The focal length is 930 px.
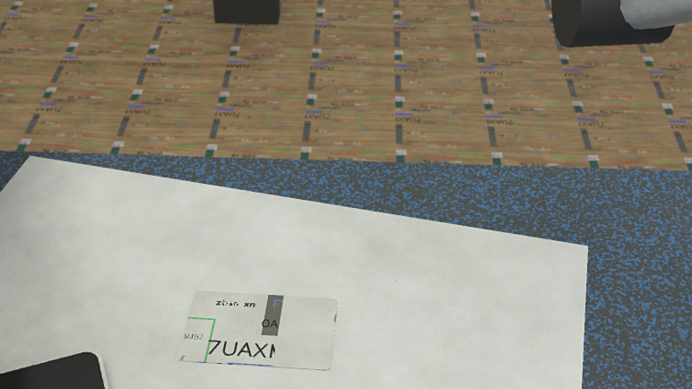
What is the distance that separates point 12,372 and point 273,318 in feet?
0.479

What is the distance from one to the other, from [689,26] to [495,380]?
2314mm

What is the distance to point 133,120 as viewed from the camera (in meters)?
2.199

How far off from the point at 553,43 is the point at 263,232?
204.3 cm

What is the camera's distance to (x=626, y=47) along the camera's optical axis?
248.3 centimetres

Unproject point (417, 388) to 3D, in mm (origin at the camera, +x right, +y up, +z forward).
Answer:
(38, -105, 501)

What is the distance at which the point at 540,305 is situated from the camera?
550 millimetres

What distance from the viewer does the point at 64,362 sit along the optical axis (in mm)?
500

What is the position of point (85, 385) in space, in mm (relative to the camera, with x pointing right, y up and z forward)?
(-138, -101, 488)

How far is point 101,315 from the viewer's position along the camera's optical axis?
538mm

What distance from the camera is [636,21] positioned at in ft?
1.790

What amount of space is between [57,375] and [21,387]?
0.062 feet

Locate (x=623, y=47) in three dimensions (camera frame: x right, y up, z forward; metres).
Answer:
(0.741, 0.394, 2.486)

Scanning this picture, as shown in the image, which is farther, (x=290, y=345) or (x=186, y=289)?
(x=186, y=289)

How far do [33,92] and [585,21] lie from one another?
6.463ft

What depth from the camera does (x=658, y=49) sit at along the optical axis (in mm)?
2478

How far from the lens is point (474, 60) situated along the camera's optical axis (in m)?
2.425

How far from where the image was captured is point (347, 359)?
51.6 cm

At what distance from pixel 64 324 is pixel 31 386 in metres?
0.053
